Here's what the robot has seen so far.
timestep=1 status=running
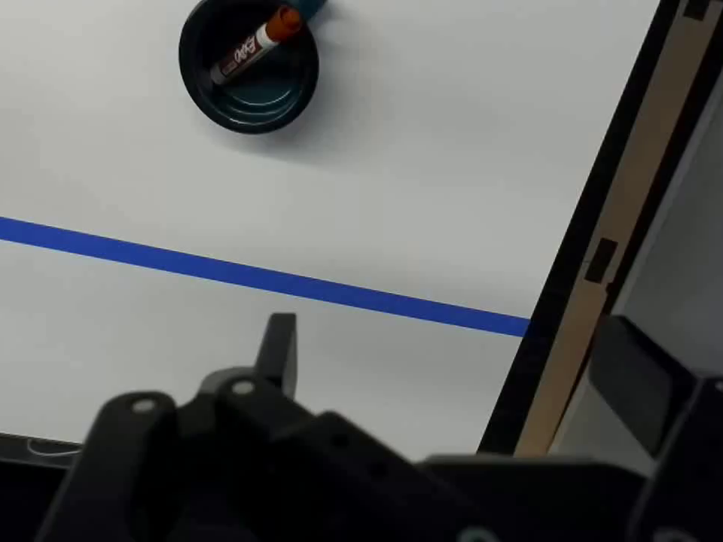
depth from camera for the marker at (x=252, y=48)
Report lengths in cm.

about 41.4 cm

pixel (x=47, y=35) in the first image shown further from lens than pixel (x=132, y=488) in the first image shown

yes

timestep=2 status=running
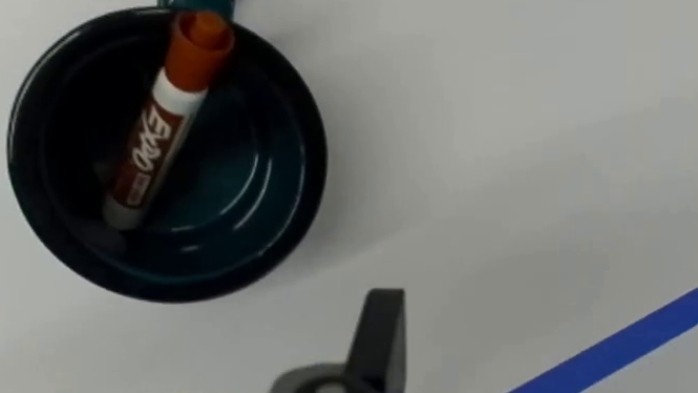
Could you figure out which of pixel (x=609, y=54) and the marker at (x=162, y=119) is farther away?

pixel (x=609, y=54)

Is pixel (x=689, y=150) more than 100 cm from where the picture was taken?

no

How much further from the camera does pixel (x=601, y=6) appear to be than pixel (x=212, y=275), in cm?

about 12.7 cm

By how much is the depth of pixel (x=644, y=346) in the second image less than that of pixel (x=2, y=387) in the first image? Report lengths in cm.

13.7 cm

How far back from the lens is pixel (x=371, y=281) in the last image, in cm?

about 40.2 cm

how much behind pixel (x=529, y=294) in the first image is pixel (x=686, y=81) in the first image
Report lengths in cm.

about 72.0 cm

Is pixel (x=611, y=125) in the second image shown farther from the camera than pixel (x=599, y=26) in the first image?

no

